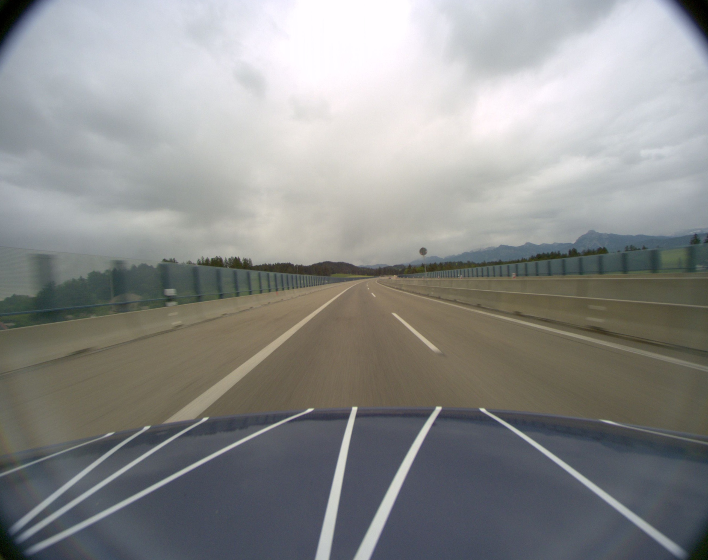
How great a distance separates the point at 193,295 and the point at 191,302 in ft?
1.05

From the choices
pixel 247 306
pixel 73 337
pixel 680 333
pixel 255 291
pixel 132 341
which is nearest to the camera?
pixel 680 333

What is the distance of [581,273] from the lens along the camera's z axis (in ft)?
80.3

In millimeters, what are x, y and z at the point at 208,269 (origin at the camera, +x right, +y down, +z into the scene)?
(-7912, -727, 13425)

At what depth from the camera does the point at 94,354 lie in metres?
5.91

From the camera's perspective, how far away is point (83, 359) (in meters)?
5.68

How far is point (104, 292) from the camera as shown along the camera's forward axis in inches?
309

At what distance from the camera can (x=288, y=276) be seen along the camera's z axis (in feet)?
92.8

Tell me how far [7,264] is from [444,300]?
18.2 meters

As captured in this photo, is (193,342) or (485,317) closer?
(193,342)

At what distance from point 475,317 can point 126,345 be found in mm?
11431

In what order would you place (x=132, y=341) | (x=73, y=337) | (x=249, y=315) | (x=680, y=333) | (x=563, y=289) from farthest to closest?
(x=249, y=315)
(x=563, y=289)
(x=132, y=341)
(x=73, y=337)
(x=680, y=333)

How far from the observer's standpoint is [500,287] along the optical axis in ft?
44.4

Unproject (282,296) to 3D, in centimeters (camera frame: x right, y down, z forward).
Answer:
(-620, 118, 2113)

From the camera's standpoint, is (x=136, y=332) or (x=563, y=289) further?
(x=563, y=289)

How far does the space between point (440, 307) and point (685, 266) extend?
1766 cm

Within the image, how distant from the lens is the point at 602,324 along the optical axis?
617 centimetres

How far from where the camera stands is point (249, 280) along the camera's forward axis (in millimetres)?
18255

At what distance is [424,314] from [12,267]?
1239 cm

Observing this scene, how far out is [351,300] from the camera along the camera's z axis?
19.4 metres

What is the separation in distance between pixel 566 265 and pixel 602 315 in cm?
2606

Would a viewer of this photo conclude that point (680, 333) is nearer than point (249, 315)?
Yes

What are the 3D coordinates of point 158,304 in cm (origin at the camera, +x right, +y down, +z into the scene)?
(-785, 87, 990)
